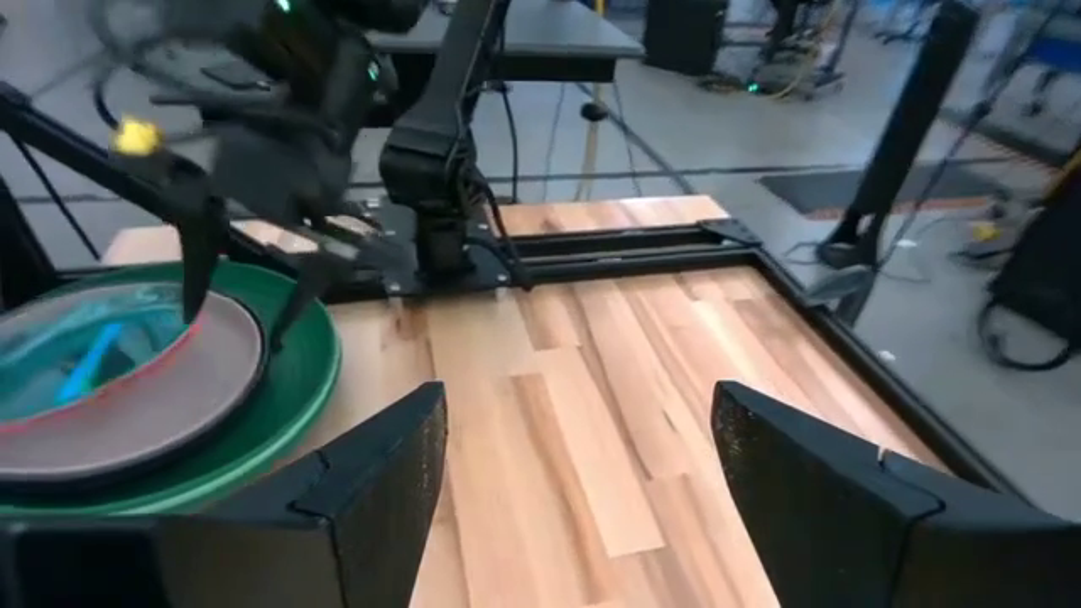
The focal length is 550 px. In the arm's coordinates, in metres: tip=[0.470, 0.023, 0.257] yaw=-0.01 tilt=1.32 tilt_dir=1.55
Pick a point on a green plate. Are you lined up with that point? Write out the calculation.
Green plate: pixel (289, 421)
Spot straight below the gripper: below the image
Error right in the image ≈ -0.170 m
Error up in the image ≈ 0.183 m
Image right, in the arm's axes = (cos(yaw), sin(yaw)) = (cos(-0.01), sin(-0.01)) = (1.000, -0.010)
Image up, in the arm's axes = (-sin(yaw), cos(yaw)) = (0.010, 1.000)
Move = error right × image right + error up × image up = -0.170 × (1.000, -0.010) + 0.183 × (0.010, 1.000) = (-0.168, 0.185) m
Goal = tip + move = (0.470, 0.023) + (-0.168, 0.185) = (0.302, 0.208) m
Distance to move = √((-0.168)² + 0.185²) = 0.250 m
Lined up (within 0.02 m)? 0.250 ≥ 0.02, so no
